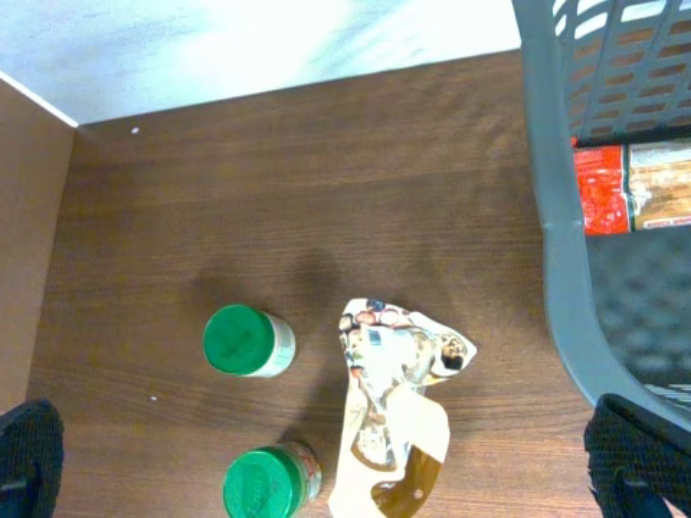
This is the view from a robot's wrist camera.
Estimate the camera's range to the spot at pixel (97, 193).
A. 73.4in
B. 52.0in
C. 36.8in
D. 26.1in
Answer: D
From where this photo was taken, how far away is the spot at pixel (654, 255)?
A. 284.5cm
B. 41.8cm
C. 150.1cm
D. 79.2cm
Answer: B
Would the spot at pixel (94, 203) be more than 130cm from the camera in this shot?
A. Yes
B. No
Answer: B
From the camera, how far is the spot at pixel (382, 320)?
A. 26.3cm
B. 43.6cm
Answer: B
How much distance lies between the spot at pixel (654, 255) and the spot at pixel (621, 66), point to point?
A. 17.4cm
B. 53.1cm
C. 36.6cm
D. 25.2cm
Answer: A
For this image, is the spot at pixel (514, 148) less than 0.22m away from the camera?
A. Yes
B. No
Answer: B
